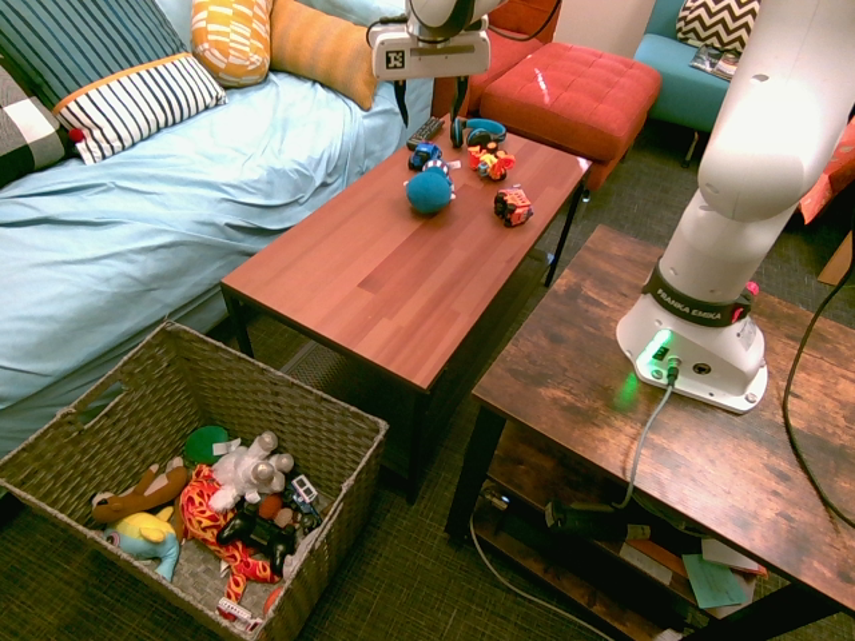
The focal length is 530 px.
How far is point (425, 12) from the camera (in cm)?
67.7
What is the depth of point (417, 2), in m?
0.674
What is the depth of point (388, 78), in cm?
87.9
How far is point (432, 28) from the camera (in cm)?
69.2
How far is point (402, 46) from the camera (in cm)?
84.1
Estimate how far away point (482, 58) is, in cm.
88.1
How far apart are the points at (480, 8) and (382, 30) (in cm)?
20.3
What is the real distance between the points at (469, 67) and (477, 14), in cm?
19.7
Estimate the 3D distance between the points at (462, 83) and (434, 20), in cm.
24.8
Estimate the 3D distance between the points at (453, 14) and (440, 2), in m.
0.021
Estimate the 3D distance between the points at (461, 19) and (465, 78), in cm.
24.3
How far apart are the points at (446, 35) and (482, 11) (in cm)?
5.8
